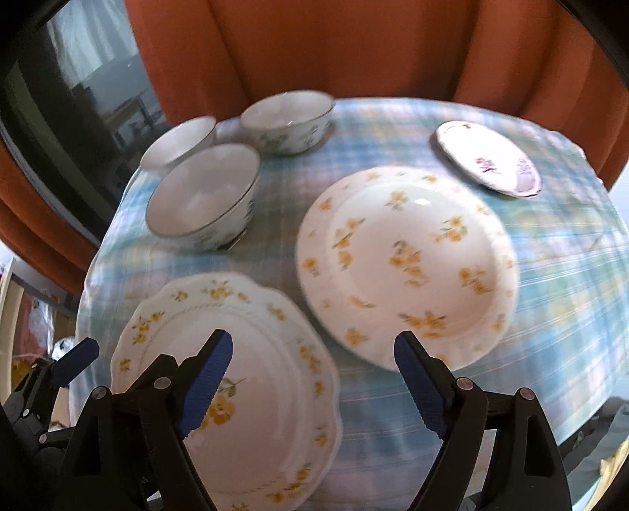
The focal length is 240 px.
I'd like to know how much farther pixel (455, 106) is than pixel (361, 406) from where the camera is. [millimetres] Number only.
189
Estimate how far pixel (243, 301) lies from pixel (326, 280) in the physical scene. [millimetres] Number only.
69
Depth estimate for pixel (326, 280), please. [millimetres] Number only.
182
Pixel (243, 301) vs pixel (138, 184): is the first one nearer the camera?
Yes
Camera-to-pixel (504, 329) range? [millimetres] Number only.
139
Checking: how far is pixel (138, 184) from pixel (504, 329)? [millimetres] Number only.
555
